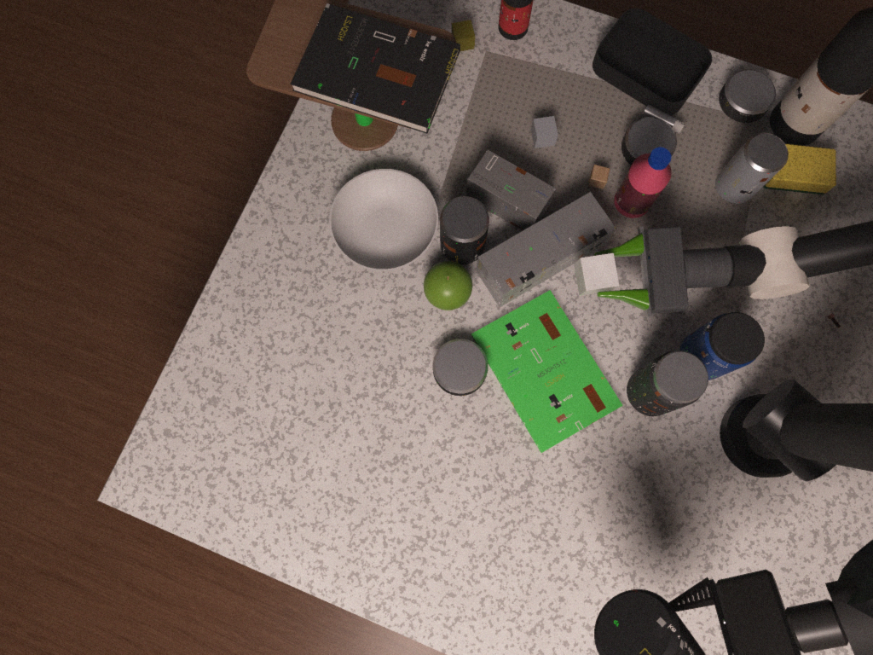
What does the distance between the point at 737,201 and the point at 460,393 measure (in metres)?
0.557

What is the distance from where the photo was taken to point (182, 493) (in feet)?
3.439

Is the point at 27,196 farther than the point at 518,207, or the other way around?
the point at 27,196

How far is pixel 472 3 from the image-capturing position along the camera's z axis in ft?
4.081

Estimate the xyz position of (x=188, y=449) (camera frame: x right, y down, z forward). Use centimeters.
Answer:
(-38.1, 18.7, 106.4)

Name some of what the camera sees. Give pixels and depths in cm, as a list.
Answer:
- bottle (644, 183): 103.4 cm

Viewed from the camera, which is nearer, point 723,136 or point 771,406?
point 771,406

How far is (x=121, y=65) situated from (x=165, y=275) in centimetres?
66.8

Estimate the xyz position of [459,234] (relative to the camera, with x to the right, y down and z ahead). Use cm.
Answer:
(3.3, -13.8, 102.4)

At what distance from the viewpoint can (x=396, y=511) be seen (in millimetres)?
1039

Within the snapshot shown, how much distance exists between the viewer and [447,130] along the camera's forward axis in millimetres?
1185

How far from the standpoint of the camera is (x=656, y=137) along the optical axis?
3.737 ft

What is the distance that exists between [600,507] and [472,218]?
47.3 centimetres

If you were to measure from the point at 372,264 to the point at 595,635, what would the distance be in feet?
2.068

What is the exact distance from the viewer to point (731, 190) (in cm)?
111.2

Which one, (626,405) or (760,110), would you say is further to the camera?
(760,110)

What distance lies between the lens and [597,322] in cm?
110.4

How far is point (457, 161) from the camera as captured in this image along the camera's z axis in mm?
1171
